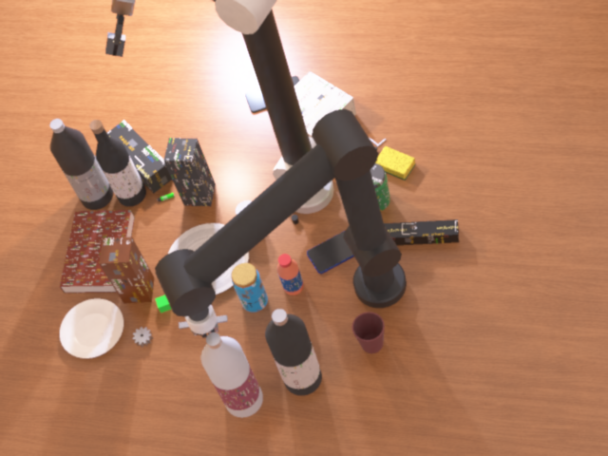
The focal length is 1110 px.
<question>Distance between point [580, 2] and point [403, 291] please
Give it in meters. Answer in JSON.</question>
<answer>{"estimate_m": 0.99}</answer>
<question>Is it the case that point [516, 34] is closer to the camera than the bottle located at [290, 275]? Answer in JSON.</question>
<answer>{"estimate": false}</answer>
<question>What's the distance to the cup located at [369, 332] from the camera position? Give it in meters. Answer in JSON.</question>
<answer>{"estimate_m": 2.54}</answer>
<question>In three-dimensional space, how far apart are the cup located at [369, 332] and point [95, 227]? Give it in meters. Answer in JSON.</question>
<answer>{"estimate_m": 0.76}</answer>
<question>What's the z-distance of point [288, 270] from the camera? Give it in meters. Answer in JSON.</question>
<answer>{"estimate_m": 2.55}</answer>
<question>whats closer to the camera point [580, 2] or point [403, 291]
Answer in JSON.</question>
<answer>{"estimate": "point [403, 291]"}</answer>
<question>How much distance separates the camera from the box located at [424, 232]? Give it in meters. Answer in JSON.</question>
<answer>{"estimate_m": 2.62}</answer>
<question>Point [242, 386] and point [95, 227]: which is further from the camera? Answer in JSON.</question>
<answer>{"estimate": "point [95, 227]"}</answer>
